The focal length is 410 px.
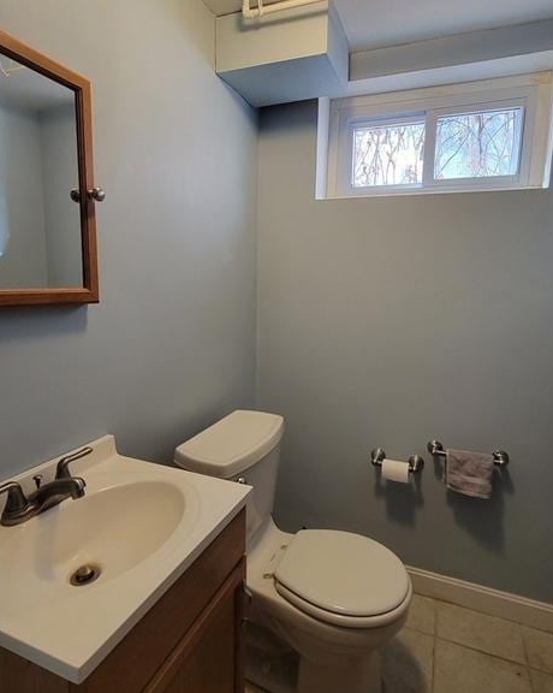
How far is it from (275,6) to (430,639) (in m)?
2.29

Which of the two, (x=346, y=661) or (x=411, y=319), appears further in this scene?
(x=411, y=319)

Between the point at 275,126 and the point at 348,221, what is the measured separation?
517 mm

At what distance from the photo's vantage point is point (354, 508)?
1.81 meters

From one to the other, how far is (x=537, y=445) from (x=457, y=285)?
2.25 feet

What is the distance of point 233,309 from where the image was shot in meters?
1.73

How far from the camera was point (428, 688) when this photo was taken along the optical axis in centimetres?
130

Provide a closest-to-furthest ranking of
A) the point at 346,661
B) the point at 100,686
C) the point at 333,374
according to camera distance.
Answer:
the point at 100,686 < the point at 346,661 < the point at 333,374

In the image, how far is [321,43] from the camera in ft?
4.57

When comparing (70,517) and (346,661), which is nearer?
(70,517)

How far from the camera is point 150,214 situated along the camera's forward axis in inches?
50.2

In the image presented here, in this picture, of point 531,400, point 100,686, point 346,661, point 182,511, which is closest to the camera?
point 100,686

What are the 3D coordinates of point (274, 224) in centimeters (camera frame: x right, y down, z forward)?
(0, -53, 185)

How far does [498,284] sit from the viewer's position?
151 centimetres

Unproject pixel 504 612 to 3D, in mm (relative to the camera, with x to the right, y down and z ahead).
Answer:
(951, 1111, 1580)

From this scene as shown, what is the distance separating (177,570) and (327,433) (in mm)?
1212

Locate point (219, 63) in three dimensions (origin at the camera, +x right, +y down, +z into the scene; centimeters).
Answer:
(-19, -97, 152)

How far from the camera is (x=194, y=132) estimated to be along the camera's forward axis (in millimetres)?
1440

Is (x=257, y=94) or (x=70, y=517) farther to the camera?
(x=257, y=94)

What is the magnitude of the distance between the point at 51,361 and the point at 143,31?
94cm

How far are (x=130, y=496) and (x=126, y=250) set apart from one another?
66 cm

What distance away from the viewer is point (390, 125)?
182 cm

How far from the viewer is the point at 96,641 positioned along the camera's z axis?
0.54 m
